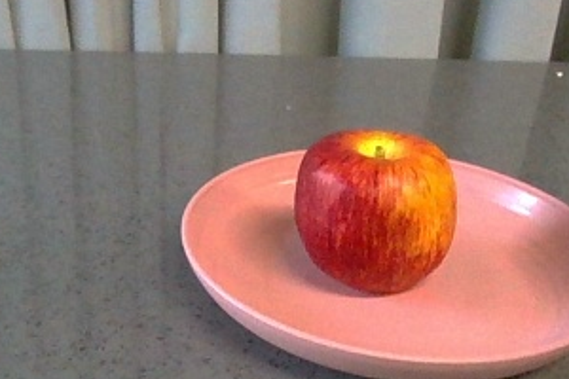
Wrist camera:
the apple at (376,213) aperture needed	0.068 metres
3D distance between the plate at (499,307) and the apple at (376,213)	0.076 metres
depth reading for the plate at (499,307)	0.333 metres
